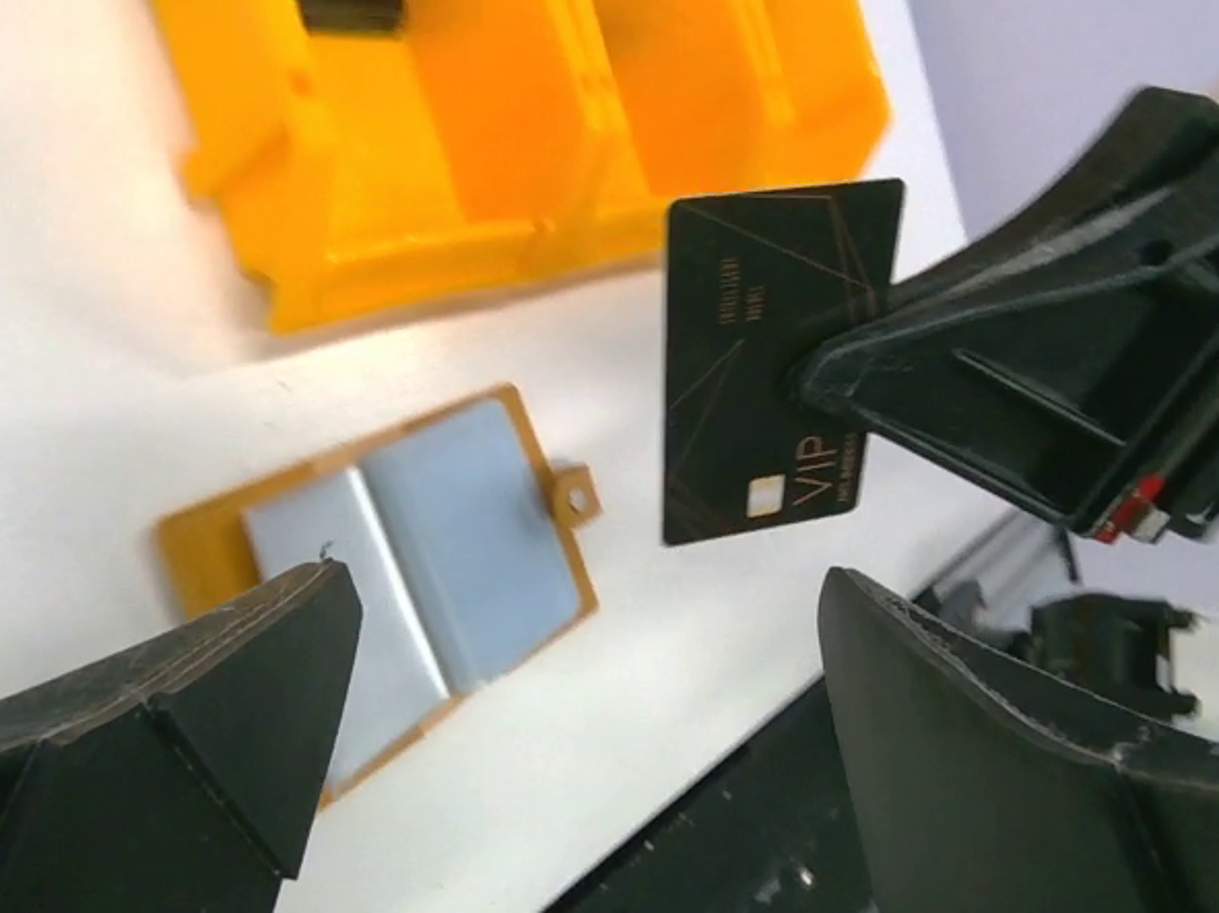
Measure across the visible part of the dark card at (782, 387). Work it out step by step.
Physical size ≈ 7.9 cm
Endpoints: (781, 523), (784, 189)
Size in the image = √((784 − 781)² + (523 − 189)²) = 334 px
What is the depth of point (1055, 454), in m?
0.22
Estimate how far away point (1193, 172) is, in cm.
20.9
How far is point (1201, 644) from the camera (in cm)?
45.7
